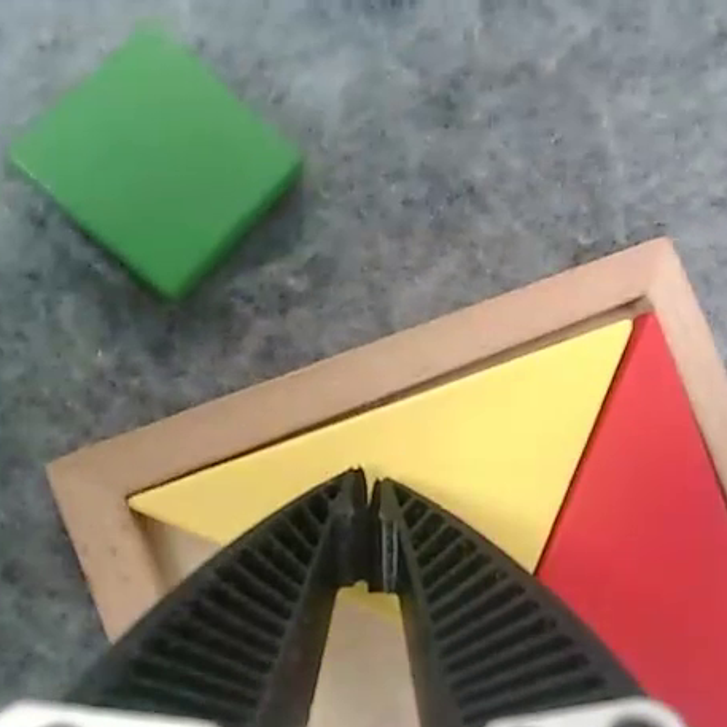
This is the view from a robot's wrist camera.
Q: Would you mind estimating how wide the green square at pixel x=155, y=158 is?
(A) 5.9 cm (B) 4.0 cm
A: (B)
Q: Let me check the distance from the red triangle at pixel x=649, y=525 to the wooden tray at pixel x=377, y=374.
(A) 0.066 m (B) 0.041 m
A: (A)
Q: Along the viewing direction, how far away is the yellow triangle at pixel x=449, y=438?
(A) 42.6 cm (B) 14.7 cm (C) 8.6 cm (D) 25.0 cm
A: (B)
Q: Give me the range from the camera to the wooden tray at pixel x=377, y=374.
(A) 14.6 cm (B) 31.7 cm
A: (A)
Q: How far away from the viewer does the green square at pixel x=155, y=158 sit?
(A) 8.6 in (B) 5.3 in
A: (B)
